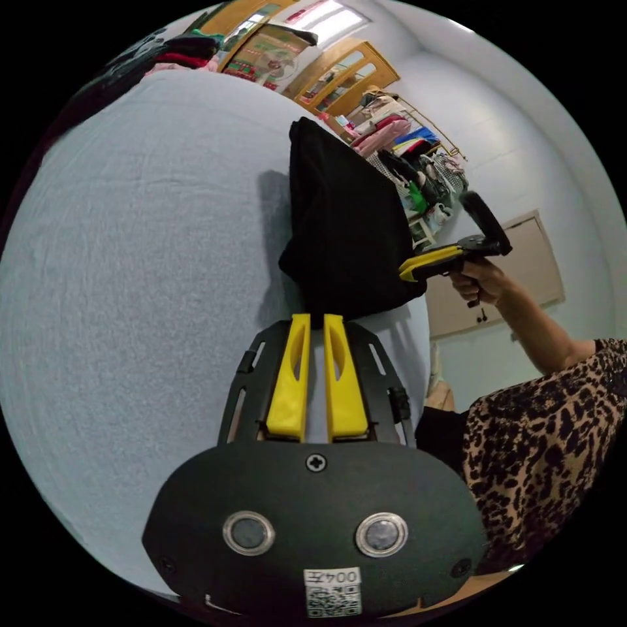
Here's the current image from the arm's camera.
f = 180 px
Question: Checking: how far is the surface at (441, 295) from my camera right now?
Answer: 1909 mm.

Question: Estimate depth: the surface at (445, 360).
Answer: 1885 mm.

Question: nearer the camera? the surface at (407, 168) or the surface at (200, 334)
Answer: The surface at (200, 334).

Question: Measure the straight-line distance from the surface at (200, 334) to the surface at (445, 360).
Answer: 2469 mm.

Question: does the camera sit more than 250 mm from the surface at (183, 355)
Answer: No.

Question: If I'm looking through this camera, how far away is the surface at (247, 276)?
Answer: 168 mm.

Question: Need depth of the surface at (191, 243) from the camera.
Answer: 134 mm.

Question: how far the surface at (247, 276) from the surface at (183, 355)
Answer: 92 mm.

